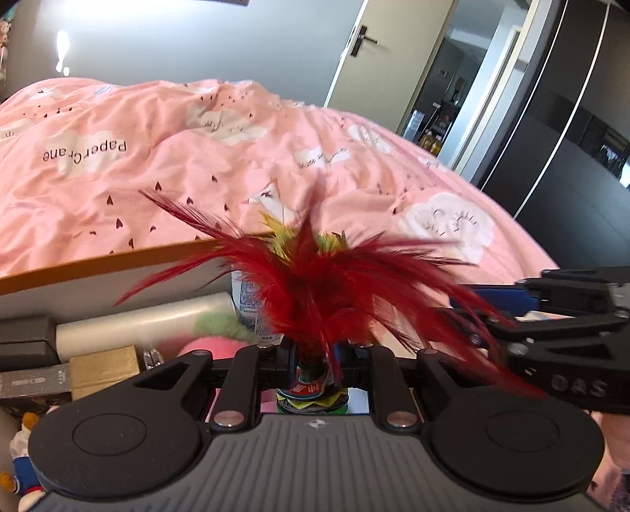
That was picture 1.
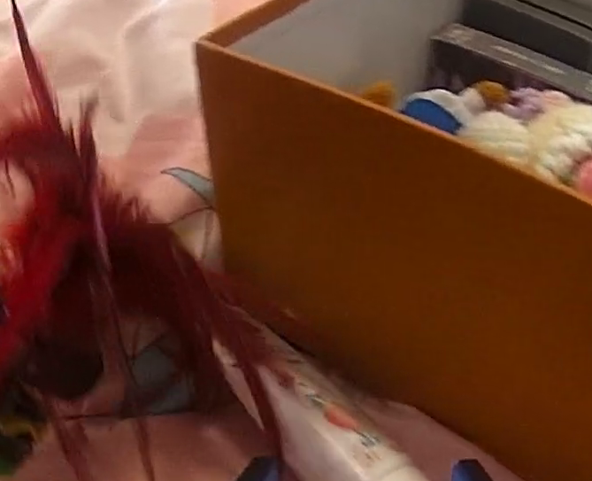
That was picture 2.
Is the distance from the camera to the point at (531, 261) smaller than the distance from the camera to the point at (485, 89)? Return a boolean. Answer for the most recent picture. true
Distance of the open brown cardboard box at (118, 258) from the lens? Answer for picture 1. 16.9cm
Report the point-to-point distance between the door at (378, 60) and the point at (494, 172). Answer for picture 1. 117.7cm
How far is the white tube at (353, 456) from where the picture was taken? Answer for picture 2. 18.4cm
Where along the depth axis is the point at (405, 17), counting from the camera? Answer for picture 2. 28.7cm
